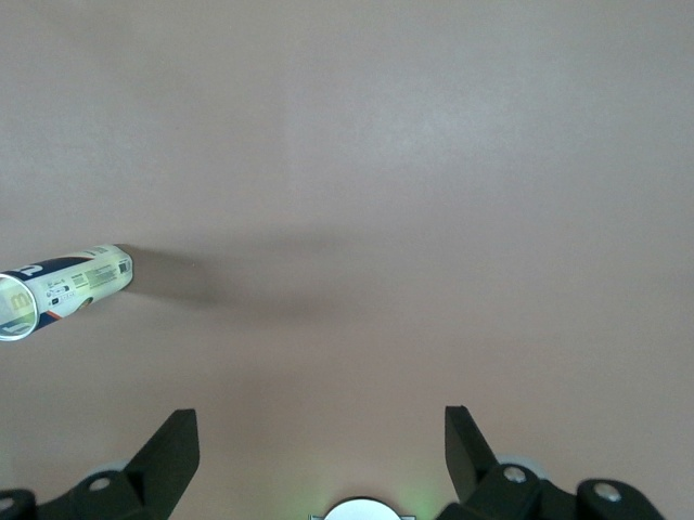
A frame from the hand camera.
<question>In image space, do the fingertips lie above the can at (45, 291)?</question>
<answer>no</answer>
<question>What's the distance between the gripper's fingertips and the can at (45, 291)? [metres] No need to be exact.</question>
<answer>0.44 metres</answer>
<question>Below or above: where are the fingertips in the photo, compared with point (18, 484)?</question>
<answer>above</answer>
